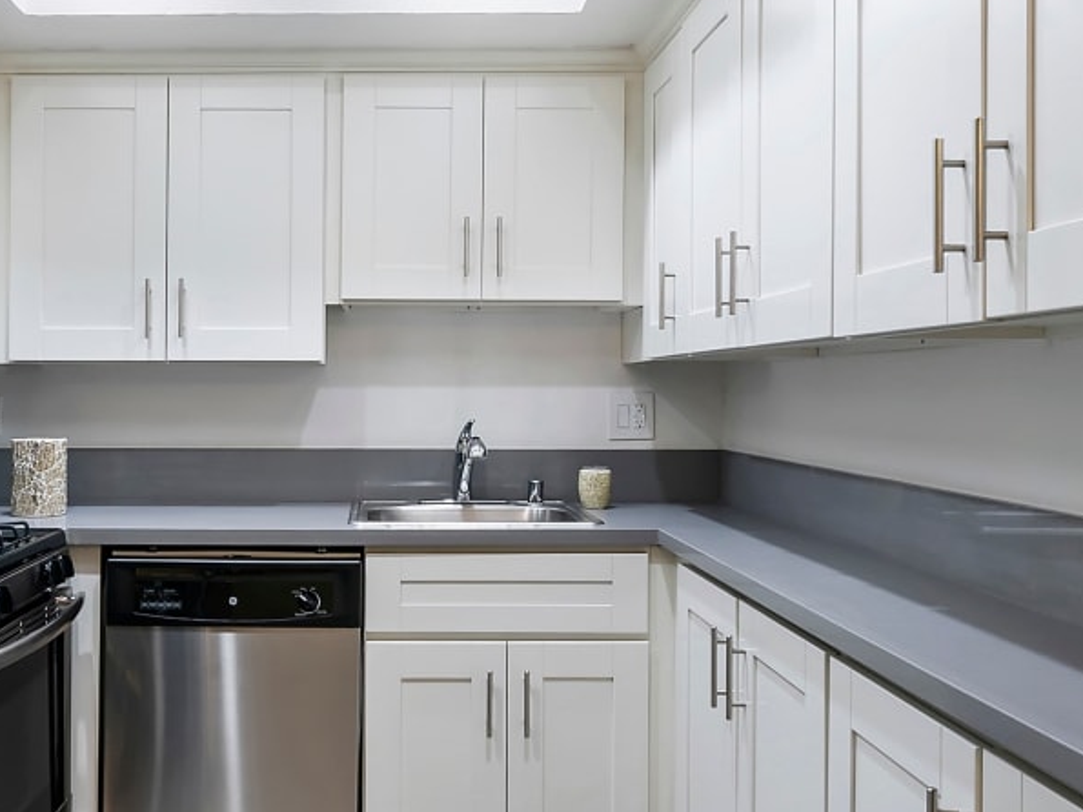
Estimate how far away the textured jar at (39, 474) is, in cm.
273.2
